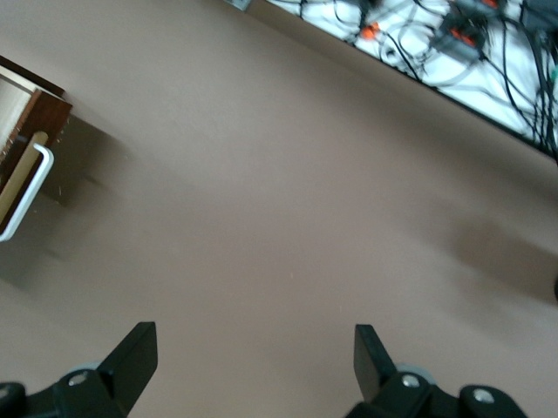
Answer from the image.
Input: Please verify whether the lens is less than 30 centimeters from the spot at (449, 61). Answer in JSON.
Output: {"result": false}
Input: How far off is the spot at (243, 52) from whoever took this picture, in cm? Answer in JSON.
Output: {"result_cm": 66.5}
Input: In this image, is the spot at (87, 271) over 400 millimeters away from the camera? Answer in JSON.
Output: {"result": true}
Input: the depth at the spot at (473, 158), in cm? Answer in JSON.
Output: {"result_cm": 65.2}
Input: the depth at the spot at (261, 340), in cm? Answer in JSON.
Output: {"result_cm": 66.5}
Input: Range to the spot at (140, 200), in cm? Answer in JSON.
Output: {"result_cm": 67.2}
